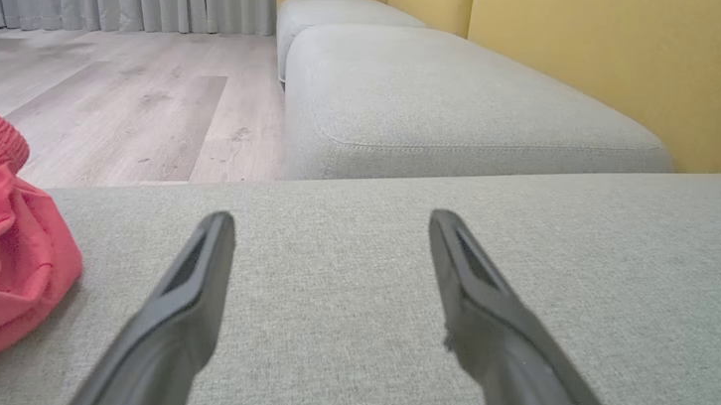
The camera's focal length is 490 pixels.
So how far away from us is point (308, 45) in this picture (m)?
1.29 meters

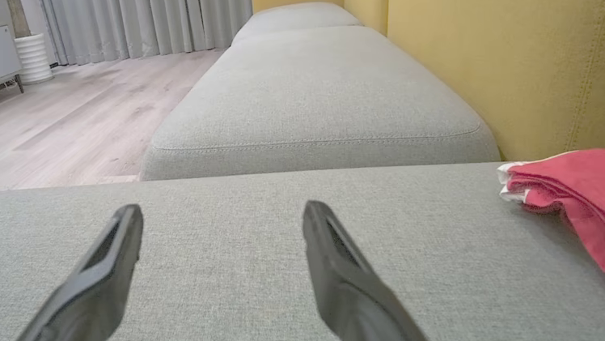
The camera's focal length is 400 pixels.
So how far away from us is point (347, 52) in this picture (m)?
1.04 meters

